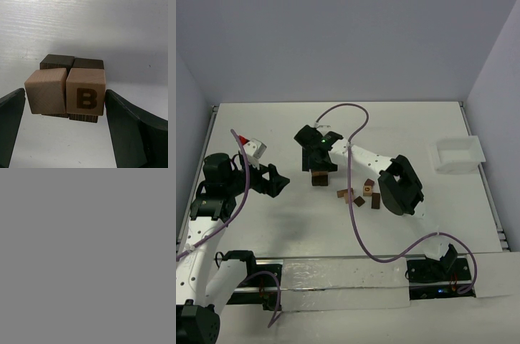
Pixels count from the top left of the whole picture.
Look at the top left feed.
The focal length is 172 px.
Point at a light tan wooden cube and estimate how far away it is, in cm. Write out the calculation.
Pixel: (45, 91)
Endpoints: (45, 69), (45, 114)
Size in pixels = 114 − 69 = 45 px
Physical size ≈ 3.9 cm
Depth = focal length × physical size / size in pixels = 172 × 3.9 / 45 = 14.9 cm
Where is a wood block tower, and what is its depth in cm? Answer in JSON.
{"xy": [66, 82], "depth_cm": 13.2}
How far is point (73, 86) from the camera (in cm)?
13.0
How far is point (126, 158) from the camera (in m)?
0.09
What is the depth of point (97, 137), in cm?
21.9
